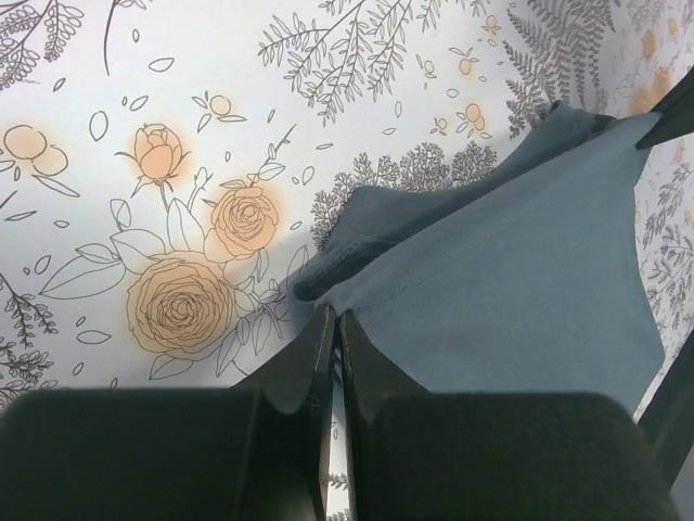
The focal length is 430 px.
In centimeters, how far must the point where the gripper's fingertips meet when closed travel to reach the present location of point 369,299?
3.3

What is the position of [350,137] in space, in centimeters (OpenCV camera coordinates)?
(0.6, -5.7, 19.1)

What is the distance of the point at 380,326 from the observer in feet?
0.630

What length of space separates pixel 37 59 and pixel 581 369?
0.338 metres

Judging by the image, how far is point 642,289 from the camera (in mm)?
331

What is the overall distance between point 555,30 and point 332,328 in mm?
257

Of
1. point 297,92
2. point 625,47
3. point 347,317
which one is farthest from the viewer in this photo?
point 625,47

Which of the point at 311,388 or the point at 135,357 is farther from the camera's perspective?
the point at 135,357

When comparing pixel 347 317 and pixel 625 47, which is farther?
pixel 625 47

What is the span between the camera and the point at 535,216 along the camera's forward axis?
0.787 ft

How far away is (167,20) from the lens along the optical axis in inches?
5.79

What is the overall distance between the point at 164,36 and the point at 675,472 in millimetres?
576

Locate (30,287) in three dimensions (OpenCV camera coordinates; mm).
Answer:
(-98, 7, 133)

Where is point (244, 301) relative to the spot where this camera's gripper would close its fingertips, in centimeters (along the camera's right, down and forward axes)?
(-3.6, -0.3, 2.2)

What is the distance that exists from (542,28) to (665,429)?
39.2cm

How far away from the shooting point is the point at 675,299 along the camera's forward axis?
39.5cm

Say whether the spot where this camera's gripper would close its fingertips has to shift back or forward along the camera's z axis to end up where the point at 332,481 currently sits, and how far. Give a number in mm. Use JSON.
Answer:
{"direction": "back", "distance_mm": 37}

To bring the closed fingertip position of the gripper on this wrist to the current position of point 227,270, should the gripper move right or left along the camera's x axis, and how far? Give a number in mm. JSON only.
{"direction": "left", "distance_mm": 42}

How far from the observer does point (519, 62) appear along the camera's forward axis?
24.7cm

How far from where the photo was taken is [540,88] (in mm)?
260

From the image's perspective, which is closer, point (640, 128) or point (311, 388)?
point (311, 388)

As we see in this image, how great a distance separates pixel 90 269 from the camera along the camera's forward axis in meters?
0.142

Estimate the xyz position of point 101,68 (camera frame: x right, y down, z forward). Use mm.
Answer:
(-78, -64, 138)

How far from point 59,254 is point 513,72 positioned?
0.246m

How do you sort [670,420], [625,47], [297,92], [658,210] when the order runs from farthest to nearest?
[670,420], [658,210], [625,47], [297,92]

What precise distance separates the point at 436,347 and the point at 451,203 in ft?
0.244

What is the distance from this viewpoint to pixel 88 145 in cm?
13.8
